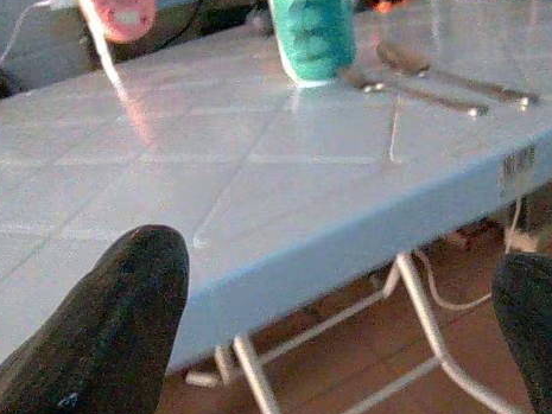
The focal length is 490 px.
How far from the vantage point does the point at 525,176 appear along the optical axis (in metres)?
0.314

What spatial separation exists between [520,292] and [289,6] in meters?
0.418

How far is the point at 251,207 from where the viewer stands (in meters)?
0.306

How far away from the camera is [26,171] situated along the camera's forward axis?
1.566ft

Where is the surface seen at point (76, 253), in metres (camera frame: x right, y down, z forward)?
(-0.123, 0.029, 0.307)

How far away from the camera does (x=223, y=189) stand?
0.337 metres

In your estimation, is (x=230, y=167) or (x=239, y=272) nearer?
(x=239, y=272)

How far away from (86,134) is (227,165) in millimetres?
237

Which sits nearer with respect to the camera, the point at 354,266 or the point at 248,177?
the point at 354,266

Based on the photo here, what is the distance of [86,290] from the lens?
7.7 cm

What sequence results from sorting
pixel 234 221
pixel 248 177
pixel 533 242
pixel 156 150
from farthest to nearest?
pixel 533 242 > pixel 156 150 > pixel 248 177 > pixel 234 221

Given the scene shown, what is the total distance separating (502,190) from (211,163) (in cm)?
21.2

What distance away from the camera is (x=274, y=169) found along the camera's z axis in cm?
34.7

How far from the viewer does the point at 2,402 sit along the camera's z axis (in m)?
0.059

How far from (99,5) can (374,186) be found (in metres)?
0.669

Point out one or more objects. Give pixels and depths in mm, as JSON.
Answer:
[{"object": "fork", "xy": [407, 90], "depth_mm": 420}, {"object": "teal cup", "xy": [315, 25], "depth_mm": 458}]

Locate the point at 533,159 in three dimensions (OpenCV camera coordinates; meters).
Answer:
(0.171, -0.032, 0.312)

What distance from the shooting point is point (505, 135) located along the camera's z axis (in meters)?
0.317
